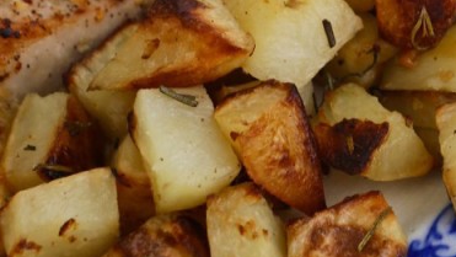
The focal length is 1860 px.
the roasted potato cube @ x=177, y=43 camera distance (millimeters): 414
